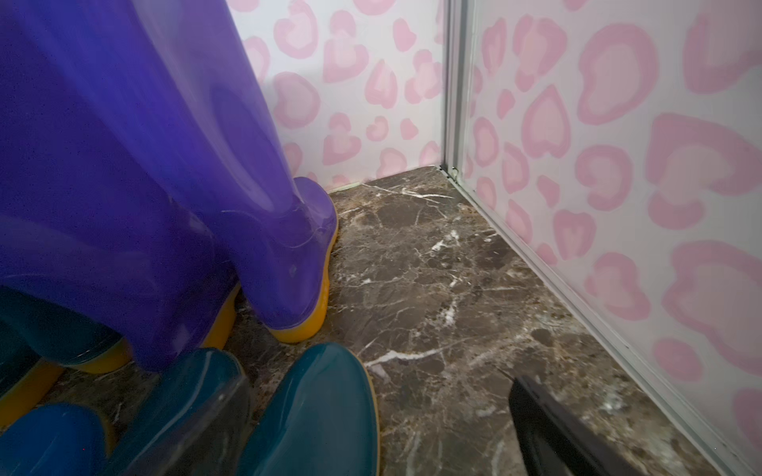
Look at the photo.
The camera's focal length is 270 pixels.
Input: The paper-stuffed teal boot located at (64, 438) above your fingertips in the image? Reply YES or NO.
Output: NO.
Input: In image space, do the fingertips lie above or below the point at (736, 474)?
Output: In the image, the fingertips are above the point at (736, 474).
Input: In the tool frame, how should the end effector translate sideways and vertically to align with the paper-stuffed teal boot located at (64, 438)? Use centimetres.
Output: You'd move 21.4 cm to the left and 10.6 cm down.
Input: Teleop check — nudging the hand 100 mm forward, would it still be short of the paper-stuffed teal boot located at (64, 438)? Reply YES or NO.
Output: NO
